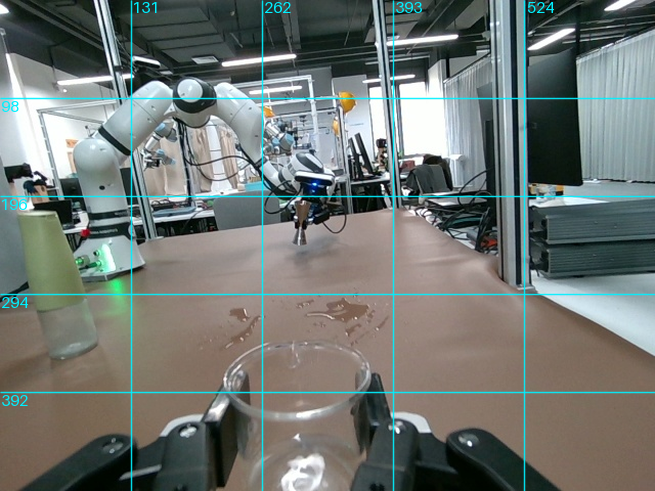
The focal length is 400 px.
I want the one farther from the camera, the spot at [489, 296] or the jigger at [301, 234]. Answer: the jigger at [301, 234]
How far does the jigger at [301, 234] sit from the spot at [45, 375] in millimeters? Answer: ~744 mm
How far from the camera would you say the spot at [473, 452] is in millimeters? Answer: ~101 mm
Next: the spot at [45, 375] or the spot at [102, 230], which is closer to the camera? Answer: the spot at [45, 375]
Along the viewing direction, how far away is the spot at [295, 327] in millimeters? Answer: ~651 mm
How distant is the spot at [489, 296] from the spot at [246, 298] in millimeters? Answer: ~472 mm
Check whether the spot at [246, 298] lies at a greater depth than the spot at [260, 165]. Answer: no
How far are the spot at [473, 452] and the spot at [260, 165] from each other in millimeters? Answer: ~1224 mm
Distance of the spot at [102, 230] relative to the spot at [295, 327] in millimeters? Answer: ~794 mm
